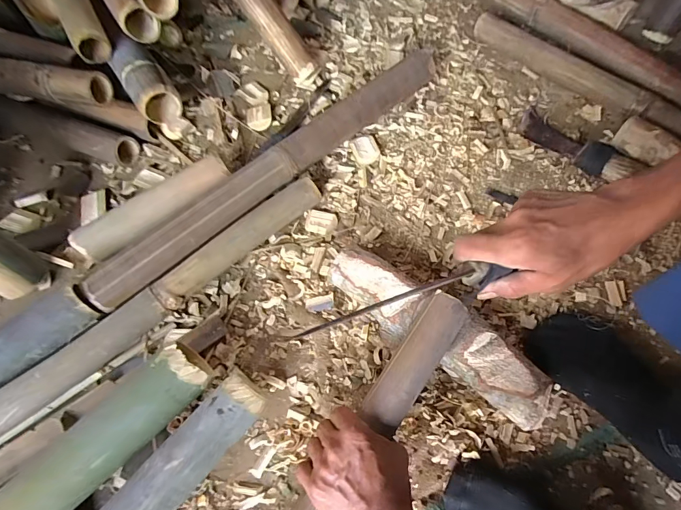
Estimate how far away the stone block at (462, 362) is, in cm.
50.2
